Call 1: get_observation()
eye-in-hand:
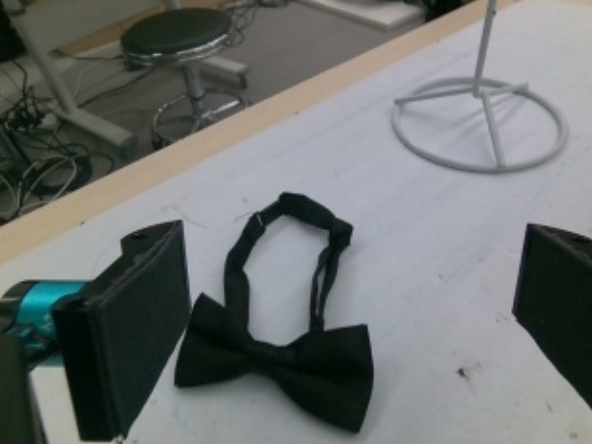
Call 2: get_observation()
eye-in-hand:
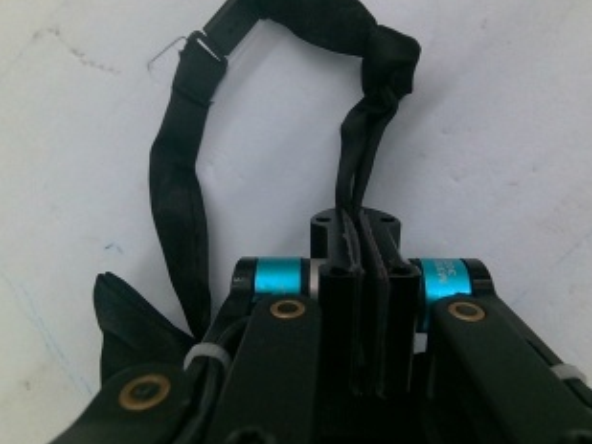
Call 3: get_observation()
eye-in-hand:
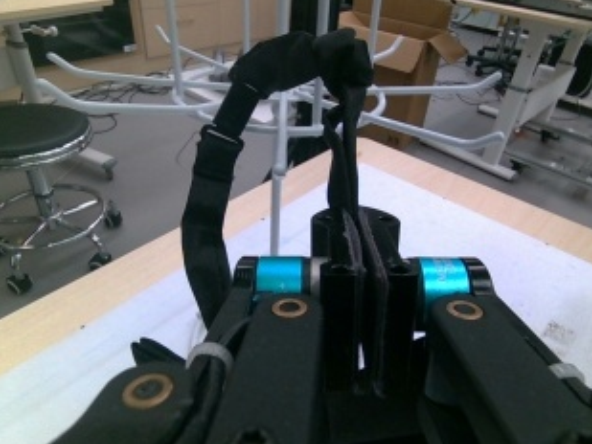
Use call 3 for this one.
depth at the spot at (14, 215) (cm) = 134.2
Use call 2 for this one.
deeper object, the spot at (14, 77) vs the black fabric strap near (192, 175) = spot at (14, 77)
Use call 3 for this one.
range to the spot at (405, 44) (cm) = 171.8
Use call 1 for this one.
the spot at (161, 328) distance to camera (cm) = 8.4
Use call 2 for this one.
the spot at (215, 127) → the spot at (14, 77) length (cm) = 8.8
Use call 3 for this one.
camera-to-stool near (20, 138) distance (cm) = 101.4
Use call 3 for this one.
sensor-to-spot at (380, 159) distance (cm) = 62.7
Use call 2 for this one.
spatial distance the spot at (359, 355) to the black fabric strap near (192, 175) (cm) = 7.6
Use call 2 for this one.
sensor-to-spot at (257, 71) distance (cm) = 13.0
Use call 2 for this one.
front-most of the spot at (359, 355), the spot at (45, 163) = spot at (359, 355)
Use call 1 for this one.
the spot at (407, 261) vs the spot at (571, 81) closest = spot at (407, 261)
